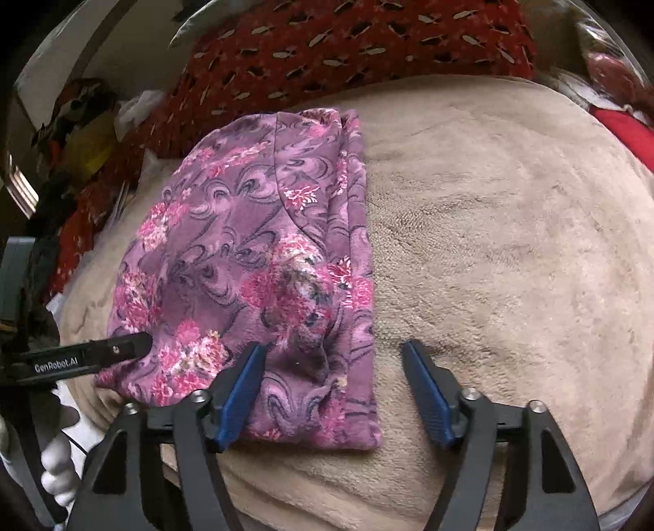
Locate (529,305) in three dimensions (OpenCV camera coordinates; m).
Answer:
(0.095, 0.013, 0.092)

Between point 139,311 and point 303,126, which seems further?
point 303,126

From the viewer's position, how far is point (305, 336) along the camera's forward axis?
97 mm

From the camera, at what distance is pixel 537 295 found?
0.302ft

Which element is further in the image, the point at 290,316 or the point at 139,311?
the point at 139,311

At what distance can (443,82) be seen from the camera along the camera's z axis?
10.44 inches

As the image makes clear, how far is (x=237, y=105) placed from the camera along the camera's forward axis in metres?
0.46

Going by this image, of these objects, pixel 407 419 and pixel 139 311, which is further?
pixel 139 311

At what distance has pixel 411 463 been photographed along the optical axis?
0.08 meters

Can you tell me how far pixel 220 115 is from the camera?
1.567ft

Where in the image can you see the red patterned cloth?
(360, 45)

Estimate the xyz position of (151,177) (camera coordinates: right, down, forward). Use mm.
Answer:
(-545, -305, 573)

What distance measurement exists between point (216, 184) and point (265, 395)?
0.16m

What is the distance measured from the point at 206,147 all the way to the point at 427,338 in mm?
290

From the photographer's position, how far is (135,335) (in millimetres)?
129

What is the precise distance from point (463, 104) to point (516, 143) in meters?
0.10

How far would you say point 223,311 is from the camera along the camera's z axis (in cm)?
12.4

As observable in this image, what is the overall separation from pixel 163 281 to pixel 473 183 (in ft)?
0.73
